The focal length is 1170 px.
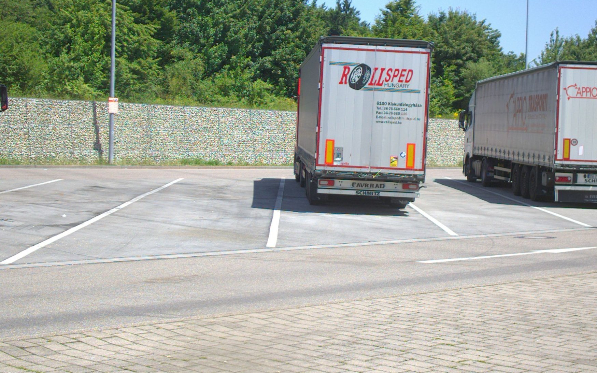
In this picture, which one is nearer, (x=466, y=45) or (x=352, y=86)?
(x=352, y=86)

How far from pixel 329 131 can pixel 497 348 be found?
1832 centimetres

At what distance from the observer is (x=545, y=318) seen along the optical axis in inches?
398

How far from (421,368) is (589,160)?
25.2 meters

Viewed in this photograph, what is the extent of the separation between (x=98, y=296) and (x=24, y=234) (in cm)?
771

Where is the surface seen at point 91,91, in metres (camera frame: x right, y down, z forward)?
(-8.90, -4.06, 50.38)

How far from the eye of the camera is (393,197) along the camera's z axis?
29.7 m

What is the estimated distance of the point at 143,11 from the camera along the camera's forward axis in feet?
180

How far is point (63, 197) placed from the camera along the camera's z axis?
2780 centimetres

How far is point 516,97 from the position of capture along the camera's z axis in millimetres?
39418

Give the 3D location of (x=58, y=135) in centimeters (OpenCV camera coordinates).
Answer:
(-959, -202, 4667)

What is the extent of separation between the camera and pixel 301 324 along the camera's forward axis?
9506 millimetres

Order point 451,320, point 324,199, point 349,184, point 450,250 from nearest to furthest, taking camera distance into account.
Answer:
point 451,320 < point 450,250 < point 349,184 < point 324,199

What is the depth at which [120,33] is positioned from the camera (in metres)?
51.9

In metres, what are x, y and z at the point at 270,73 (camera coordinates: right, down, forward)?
(-1.41, -5.69, 59.38)

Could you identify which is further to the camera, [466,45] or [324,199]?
[466,45]

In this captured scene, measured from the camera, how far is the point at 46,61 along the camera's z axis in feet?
160

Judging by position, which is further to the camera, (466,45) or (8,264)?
(466,45)

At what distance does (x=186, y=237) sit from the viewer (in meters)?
20.1

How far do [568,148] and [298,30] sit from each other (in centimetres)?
2977

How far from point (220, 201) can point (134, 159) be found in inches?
821

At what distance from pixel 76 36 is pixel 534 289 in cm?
4202

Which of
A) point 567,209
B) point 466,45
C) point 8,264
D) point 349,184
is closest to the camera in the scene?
point 8,264
